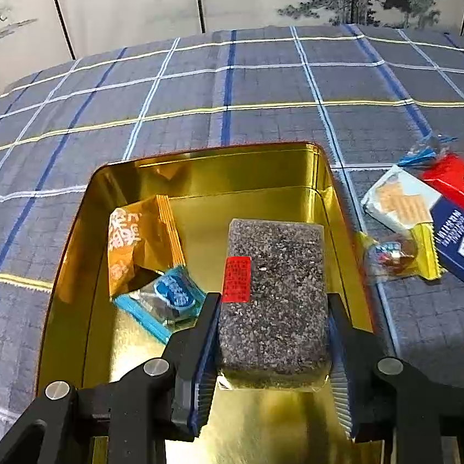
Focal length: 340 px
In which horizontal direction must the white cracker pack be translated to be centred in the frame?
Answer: left
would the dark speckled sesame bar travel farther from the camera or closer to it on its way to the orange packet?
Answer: farther
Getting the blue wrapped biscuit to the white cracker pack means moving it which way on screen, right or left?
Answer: right
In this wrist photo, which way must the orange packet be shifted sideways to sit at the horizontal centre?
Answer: right
